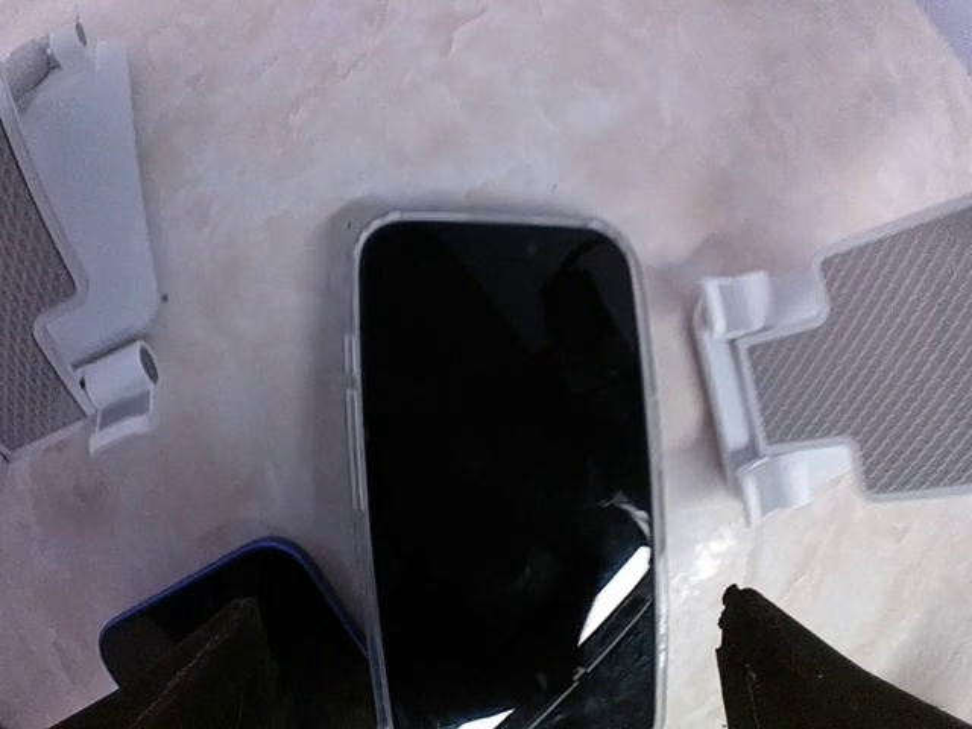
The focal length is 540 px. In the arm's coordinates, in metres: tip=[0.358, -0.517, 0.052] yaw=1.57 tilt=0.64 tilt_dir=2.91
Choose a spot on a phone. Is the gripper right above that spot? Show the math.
Phone: pixel (508, 485)
Going straight down, the gripper lands at: (477, 602)
Offset right in the image ≈ 0.007 m
Offset up in the image ≈ 0.027 m
Image right, in the arm's axes = (cos(yaw), sin(yaw)) = (cos(1.57), sin(1.57)) = (0.001, 1.000)
Image up, in the arm's axes = (-sin(yaw), cos(yaw)) = (-1.000, 0.001)
Move = offset right * image right + offset up * image up = 0.007 * (0.001, 1.000) + 0.027 * (-1.000, 0.001) = (-0.027, 0.007) m
Target = tip + move = (0.358, -0.517) + (-0.027, 0.007) = (0.331, -0.510) m
Distance to move = sqrt((-0.027)^2 + 0.007^2) = 0.028 m
Lined up (within 0.02 m)? 0.028 >= 0.02, so no
